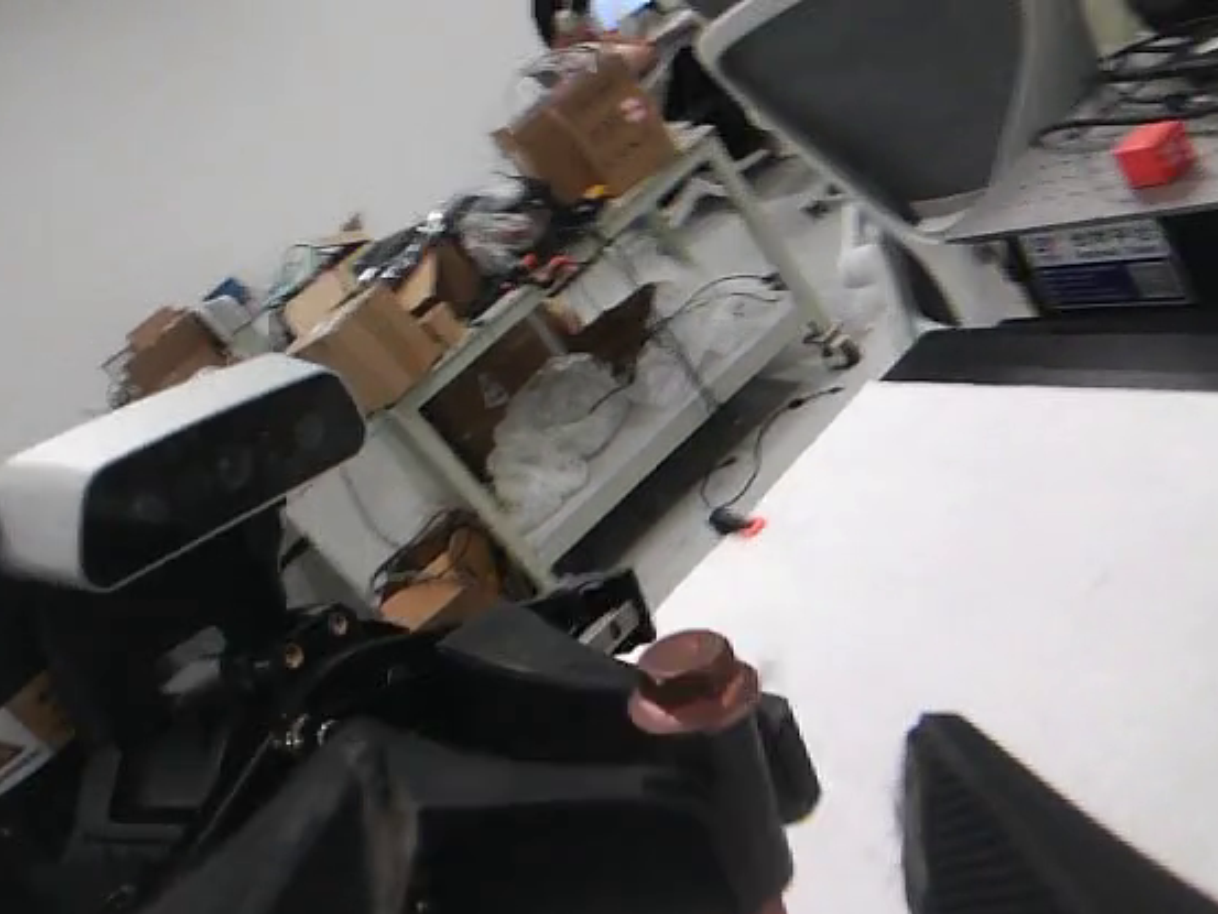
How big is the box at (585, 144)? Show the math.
Physical size ≈ 27.6 cm
Edges: (541, 178), (651, 96)
Size in pixels = √((651 − 541)² + (178 − 96)²) = 137 px
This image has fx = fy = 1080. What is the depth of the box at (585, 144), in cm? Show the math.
Distance = focal length × physical size / size in pixels = 1080 × 27.6 / 137 = 217.6 cm
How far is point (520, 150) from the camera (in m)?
2.244
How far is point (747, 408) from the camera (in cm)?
254.9
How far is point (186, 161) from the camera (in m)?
3.234
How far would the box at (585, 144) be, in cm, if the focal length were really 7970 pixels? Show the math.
Distance = focal length × physical size / size in pixels = 7970 × 27.6 / 137 = 1605.6 cm
